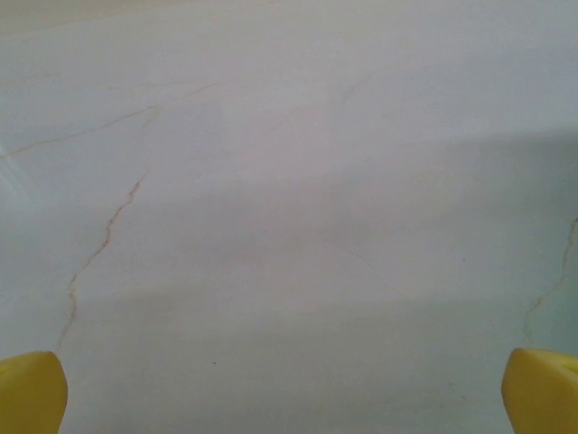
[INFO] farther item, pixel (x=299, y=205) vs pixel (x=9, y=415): Pixel (x=299, y=205).
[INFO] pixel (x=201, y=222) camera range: 21.1 cm.
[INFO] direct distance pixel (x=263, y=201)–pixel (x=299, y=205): 1.8 cm.
